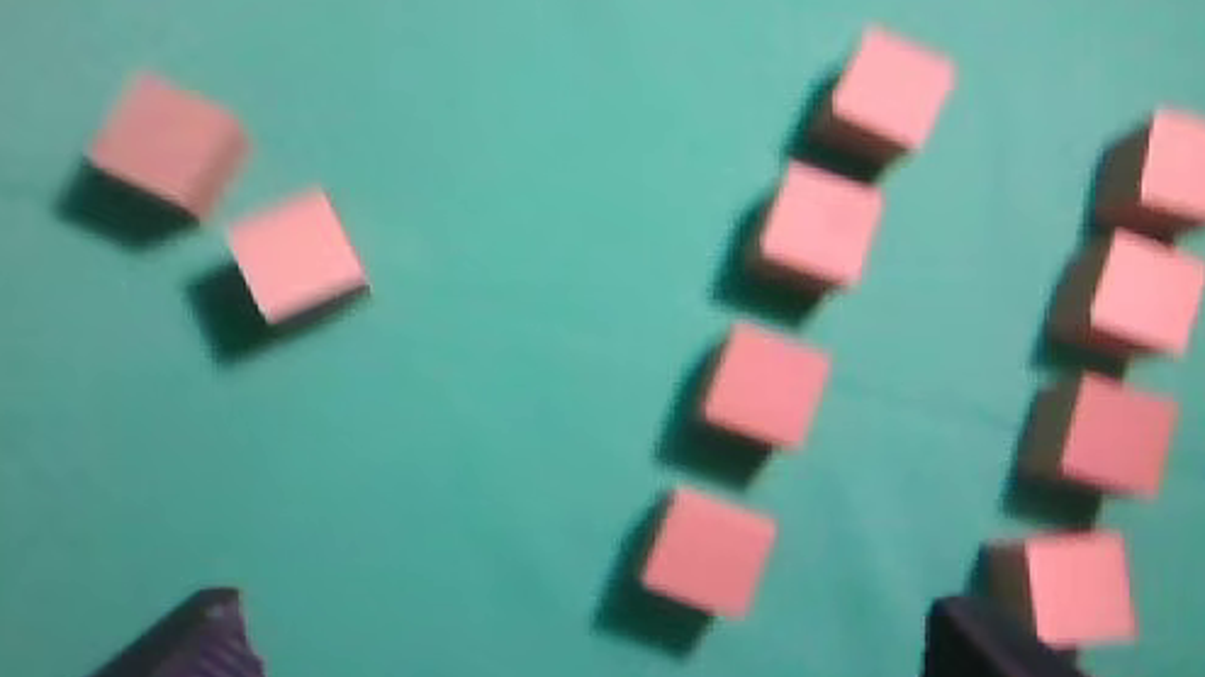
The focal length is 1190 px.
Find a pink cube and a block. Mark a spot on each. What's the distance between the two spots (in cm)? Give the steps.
Pink cube: at (704, 563), depth ≈ 33.8 cm
Block: at (770, 376), depth ≈ 34.8 cm
Offset across the image ≈ 5.6 cm
Depth offset = 34.8 − 33.8 = 1.0 cm
Straight-line distance = √(offset across the image² + depth offset²) = √(5.6² + 1.0²) = 5.7 cm
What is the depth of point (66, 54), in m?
0.376
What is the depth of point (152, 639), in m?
0.103
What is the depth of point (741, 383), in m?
0.347
